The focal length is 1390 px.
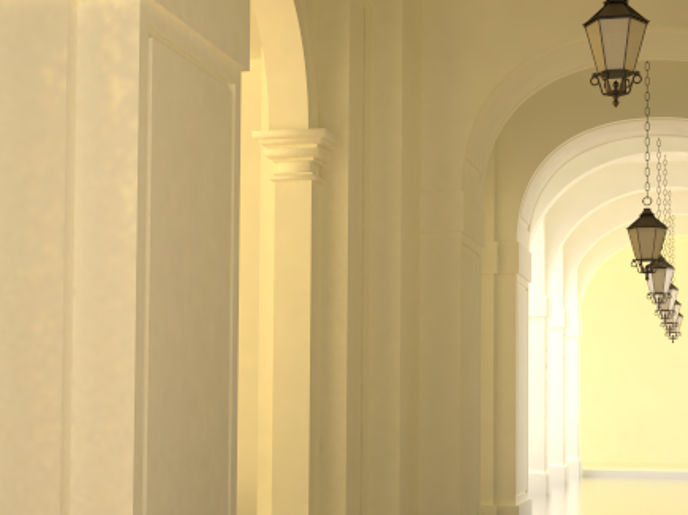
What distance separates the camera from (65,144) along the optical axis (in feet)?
20.3

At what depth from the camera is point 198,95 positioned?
274 inches

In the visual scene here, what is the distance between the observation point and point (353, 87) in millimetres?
13232

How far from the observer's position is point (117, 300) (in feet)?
20.2

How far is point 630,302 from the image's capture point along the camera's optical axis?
132ft

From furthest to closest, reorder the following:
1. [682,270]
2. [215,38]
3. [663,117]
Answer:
[682,270] > [663,117] > [215,38]

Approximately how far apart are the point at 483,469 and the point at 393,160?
20.7 ft

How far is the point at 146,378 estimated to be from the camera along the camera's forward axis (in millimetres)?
6233

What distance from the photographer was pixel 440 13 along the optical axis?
1475cm

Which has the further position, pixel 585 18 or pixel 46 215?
pixel 585 18

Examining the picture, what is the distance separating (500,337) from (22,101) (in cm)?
1311

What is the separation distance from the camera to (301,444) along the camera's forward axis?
12449mm

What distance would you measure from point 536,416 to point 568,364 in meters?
7.78

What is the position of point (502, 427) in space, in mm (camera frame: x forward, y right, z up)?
(18611, 2142, -2307)

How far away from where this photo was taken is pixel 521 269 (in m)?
19.0

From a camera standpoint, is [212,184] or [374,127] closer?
[212,184]

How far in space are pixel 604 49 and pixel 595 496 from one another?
1771 centimetres

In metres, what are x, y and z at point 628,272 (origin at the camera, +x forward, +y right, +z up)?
(40.25, 8.29, -0.45)

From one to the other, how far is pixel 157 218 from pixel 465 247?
8796 millimetres

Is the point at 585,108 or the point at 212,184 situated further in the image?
the point at 585,108

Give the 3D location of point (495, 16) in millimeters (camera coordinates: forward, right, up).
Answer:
(14602, 1583, 2497)

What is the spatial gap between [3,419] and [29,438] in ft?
0.49

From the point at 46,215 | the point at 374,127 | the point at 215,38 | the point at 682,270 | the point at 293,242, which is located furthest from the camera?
the point at 682,270
